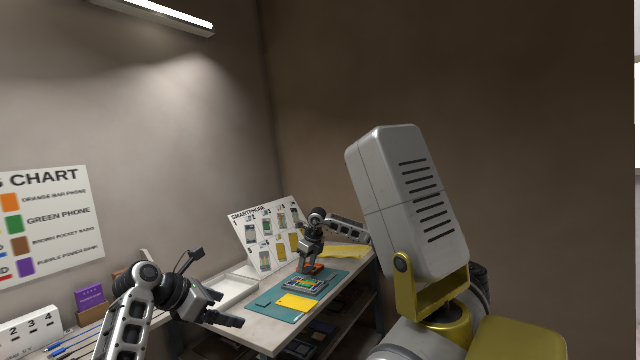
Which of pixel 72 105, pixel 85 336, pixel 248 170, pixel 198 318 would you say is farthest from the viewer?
pixel 248 170

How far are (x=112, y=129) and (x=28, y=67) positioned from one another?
24.3 centimetres

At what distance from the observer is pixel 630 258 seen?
0.843m

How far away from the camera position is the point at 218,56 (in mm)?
1282

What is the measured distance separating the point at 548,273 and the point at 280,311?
0.937 meters

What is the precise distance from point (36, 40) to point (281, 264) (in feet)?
3.562

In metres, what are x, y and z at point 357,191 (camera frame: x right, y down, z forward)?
(0.067, 0.021, 0.490)

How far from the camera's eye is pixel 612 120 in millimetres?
818

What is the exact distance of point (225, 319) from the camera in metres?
0.558

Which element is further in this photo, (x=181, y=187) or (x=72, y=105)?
(x=181, y=187)

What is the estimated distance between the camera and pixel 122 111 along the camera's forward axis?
37.44 inches

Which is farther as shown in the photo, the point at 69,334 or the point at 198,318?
the point at 69,334

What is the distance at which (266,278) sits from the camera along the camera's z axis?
111.5 cm

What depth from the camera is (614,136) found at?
0.821 meters

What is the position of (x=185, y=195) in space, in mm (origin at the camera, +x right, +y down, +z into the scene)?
(-551, 63, 1122)

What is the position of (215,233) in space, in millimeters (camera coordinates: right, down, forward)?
(-468, 240, 1228)

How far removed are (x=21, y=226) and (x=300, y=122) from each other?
1.093 m

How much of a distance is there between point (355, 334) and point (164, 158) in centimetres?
119.4

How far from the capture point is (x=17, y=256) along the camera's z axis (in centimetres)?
73.2

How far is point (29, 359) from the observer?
688 millimetres

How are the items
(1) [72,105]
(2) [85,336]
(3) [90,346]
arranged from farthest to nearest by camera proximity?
(1) [72,105] → (2) [85,336] → (3) [90,346]

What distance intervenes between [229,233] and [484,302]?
106.5 centimetres
